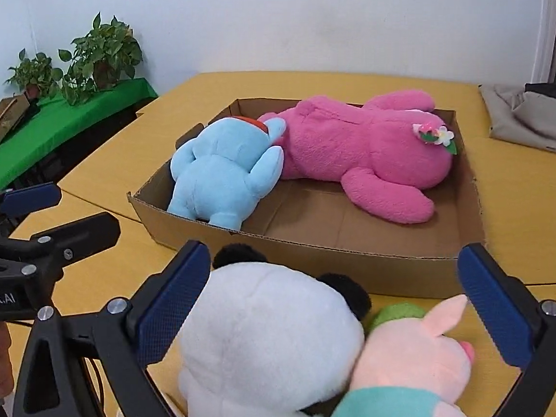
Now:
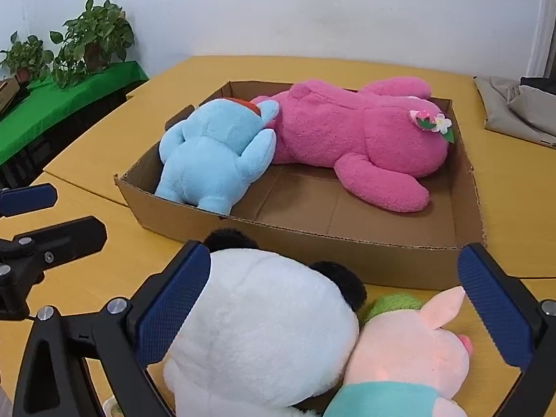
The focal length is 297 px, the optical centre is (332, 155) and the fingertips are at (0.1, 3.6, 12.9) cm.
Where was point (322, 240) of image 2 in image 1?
[329, 253]
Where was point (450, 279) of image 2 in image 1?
[453, 287]
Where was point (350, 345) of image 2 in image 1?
[356, 353]
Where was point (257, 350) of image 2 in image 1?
[265, 357]
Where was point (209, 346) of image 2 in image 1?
[220, 354]
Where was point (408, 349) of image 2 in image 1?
[410, 356]
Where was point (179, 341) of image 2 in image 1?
[192, 349]
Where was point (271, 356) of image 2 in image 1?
[278, 363]
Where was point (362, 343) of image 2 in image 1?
[367, 351]
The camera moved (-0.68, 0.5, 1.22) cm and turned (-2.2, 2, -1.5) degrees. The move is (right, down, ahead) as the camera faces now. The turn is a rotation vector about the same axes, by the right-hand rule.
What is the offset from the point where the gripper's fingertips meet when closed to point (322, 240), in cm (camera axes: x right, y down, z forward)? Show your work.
Match in image 1: (329, 253)
Lens distortion: small
Without the rotation = (329, 253) rotated by (2.2, -2, 1.5) degrees = (316, 240)
Parallax in x = 316 - 322 = -6 px, too small to triangulate
Depth by eye: about 27.6 cm
Right of the camera: about -1.0 cm
Down from the camera: about 8.2 cm
Offset = (right, down, depth) - fingertips = (-1.0, 8.2, 27.6) - (0.1, 3.6, 12.9) = (-1.1, 4.6, 14.7) cm
Between the fingers? no
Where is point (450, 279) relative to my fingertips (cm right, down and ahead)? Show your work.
Match in image 1: (453, 287)
Lens distortion: too large to triangulate
Depth by eye: about 28.9 cm
Right of the camera: about 13.1 cm
Down from the camera: about 13.7 cm
Offset = (right, down, depth) - fingertips = (13.1, 13.7, 28.9) - (0.1, 3.6, 12.9) = (13.0, 10.1, 16.0) cm
Between the fingers? no
